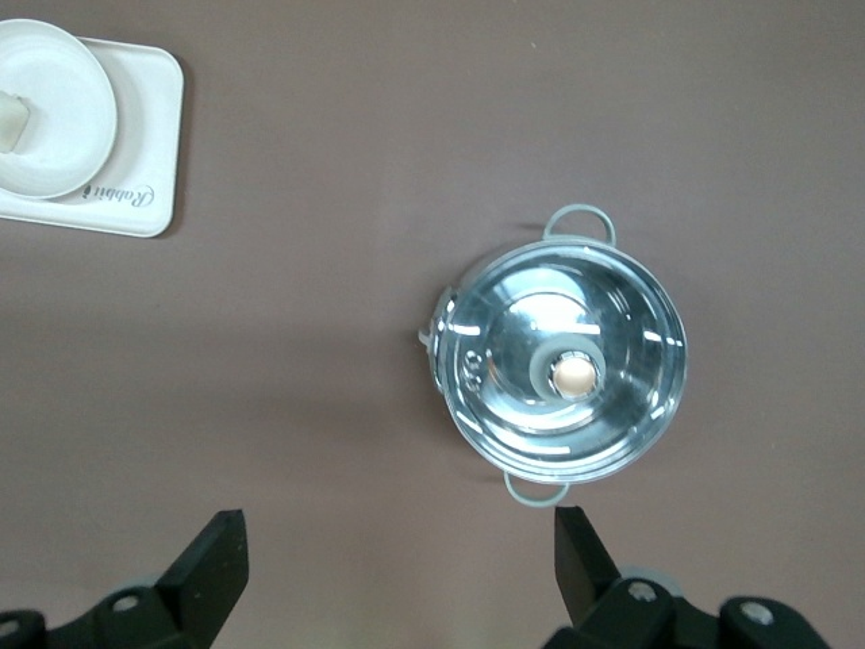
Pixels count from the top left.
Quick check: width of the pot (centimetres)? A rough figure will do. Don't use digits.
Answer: twenty-four centimetres
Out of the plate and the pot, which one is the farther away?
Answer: the plate
